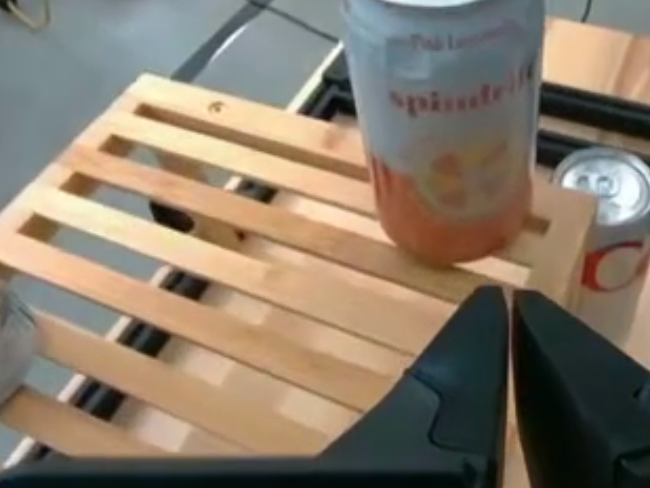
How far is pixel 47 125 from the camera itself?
2017 millimetres

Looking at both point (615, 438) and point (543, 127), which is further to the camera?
point (543, 127)

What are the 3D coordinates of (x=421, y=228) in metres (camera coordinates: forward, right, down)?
(0.249, 0.036, -0.006)

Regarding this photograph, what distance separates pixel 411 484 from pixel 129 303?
274mm

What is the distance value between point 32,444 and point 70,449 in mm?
20

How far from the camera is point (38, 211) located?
33.9cm

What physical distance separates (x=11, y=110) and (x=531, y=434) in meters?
2.226

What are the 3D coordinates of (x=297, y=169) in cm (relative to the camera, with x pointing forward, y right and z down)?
(32.2, -1.1, -3.5)

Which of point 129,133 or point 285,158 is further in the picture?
point 129,133

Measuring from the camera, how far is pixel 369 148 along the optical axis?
0.237 metres

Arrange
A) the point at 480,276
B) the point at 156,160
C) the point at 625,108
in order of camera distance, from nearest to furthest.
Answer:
1. the point at 480,276
2. the point at 156,160
3. the point at 625,108

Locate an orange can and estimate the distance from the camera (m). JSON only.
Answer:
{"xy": [444, 89], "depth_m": 0.194}

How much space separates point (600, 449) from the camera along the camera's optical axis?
60mm

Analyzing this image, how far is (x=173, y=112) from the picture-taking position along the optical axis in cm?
36.5

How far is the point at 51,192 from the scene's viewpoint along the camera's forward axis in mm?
345

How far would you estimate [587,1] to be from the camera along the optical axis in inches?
77.21

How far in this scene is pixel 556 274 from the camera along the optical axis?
0.863 feet

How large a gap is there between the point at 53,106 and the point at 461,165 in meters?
2.045
